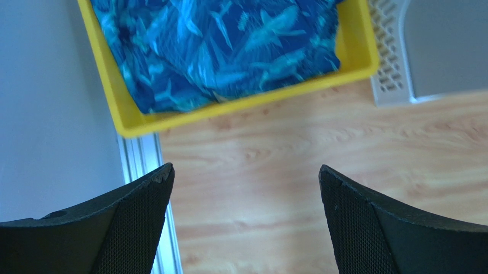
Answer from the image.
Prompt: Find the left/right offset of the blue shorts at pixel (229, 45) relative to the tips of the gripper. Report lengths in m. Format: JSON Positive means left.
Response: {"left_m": 0.026}

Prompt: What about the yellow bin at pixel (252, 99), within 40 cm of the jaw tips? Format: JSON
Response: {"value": true}

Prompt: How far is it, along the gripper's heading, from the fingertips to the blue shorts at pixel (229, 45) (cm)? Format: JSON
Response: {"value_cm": 23.2}

